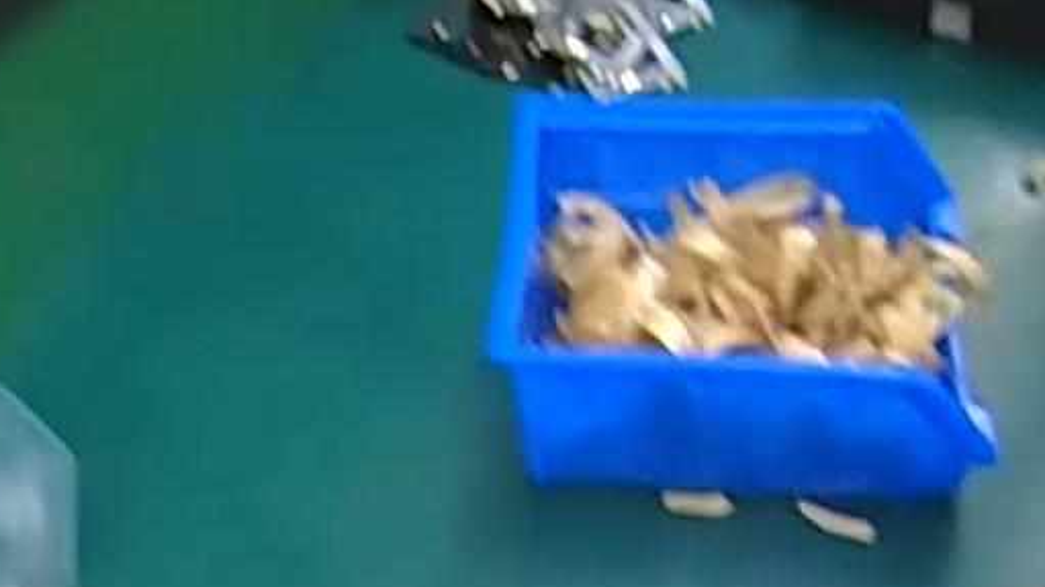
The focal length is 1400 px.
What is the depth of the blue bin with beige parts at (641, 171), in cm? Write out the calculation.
Edges: (486, 351), (959, 351)
Physical size ≈ 14.5 cm
Size in the image = 959 - 486 = 473 px
Distance from the camera = focal length × physical size / size in the image = 1400 × 14.5 / 473 = 42.9 cm
